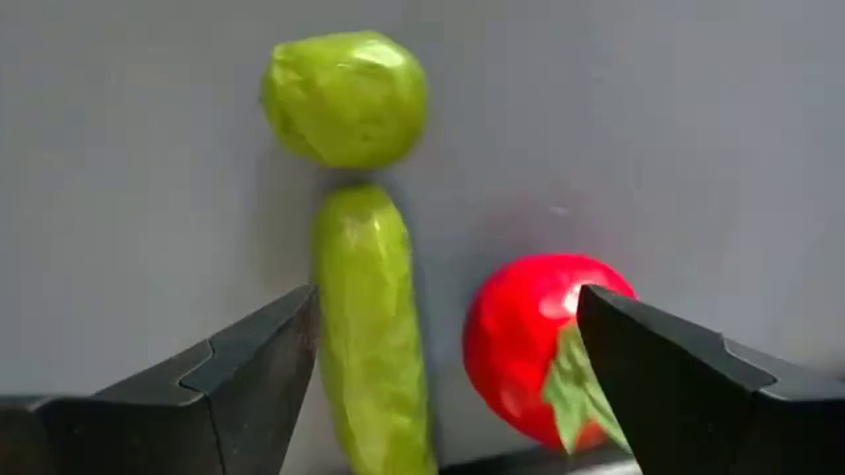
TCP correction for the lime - left 3.2 centimetres and up 5.0 centimetres
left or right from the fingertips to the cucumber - left
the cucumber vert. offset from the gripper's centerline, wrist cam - down 2.7 centimetres
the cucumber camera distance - 15.1 centimetres
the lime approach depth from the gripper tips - 3.3 centimetres
